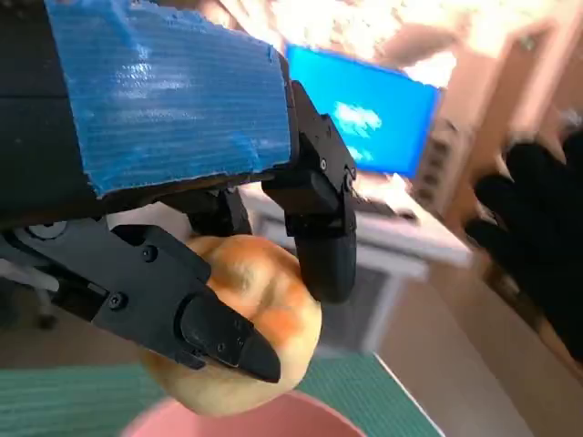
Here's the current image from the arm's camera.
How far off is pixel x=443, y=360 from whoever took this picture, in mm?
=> Roughly 1804 mm
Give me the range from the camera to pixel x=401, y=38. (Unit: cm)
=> Roughly 333.0 cm
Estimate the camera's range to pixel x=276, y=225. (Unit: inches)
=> Roughly 40.0 in
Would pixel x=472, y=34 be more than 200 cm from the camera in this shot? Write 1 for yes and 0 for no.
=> 1
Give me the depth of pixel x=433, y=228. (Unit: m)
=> Roughly 1.134 m
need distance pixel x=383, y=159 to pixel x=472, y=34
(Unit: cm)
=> Roughly 307.1 cm
